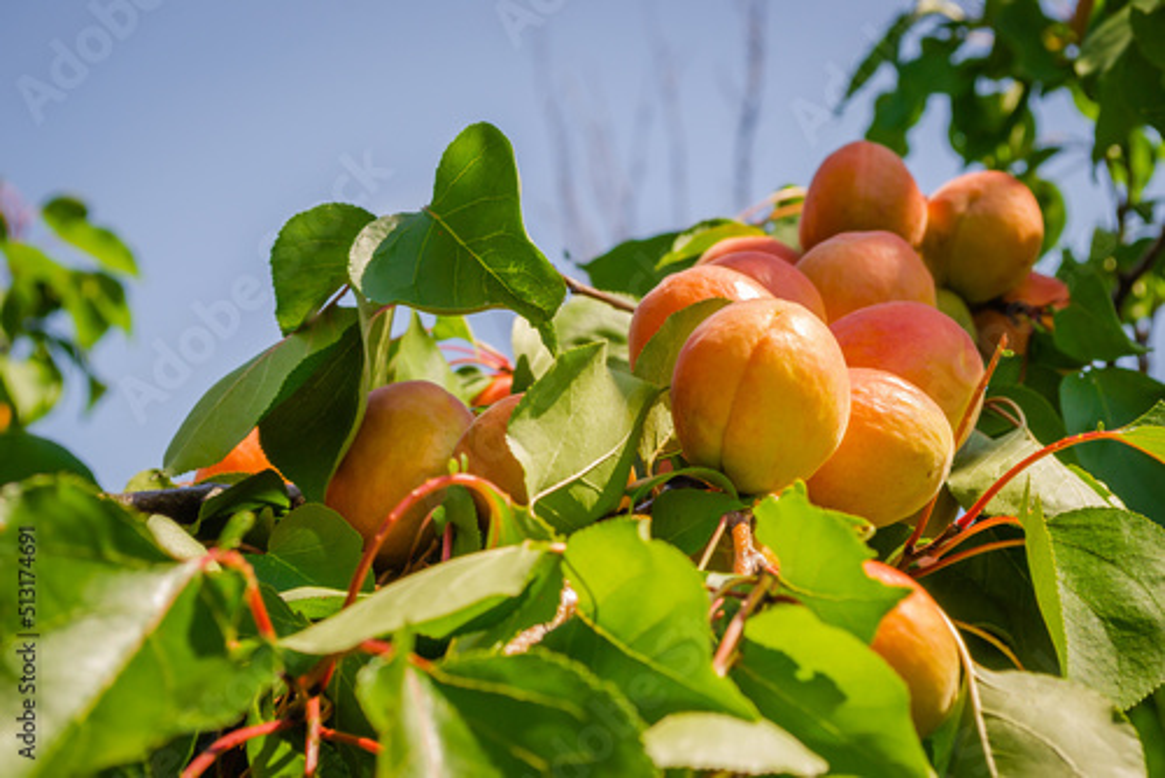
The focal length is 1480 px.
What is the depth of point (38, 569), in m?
0.265
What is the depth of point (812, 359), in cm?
35.2
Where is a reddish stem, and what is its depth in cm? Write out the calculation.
Location: (408, 506)
Edges: (346, 599), (476, 476)
Apparent size = √((476 - 346)² + (599 - 476)²) = 179 px
Physical size ≈ 3.8 cm
Depth = focal length · physical size / apparent size = 1480 · 3.8 / 179 = 31.4 cm
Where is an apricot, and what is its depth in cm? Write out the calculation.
Location: (760, 394)
Edges: (753, 492), (770, 299)
Apparent size = √((770 - 753)² + (492 - 299)²) = 194 px
Physical size ≈ 4.6 cm
Depth = focal length · physical size / apparent size = 1480 · 4.6 / 194 = 35.1 cm
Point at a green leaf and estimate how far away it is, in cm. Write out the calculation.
Location: (432, 599)
Edges: (285, 646), (555, 560)
Apparent size = √((555 - 285)² + (646 - 560)²) = 283 px
Physical size ≈ 5.6 cm
Depth = focal length · physical size / apparent size = 1480 · 5.6 / 283 = 29.3 cm
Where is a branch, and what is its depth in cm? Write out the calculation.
Location: (182, 499)
Edges: (108, 497), (301, 494)
Apparent size = √((301 - 108)² + (497 - 494)²) = 193 px
Physical size ≈ 5.4 cm
Depth = focal length · physical size / apparent size = 1480 · 5.4 / 193 = 41.4 cm
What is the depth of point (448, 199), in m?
0.404
